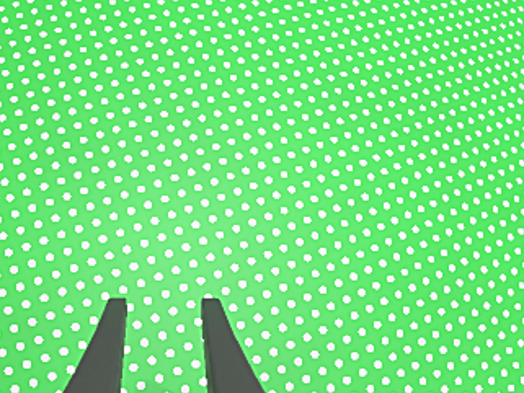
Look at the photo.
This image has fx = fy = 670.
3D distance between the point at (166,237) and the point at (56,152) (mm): 69
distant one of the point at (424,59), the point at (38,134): point at (424,59)
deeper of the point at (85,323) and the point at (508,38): point at (508,38)
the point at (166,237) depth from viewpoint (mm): 307
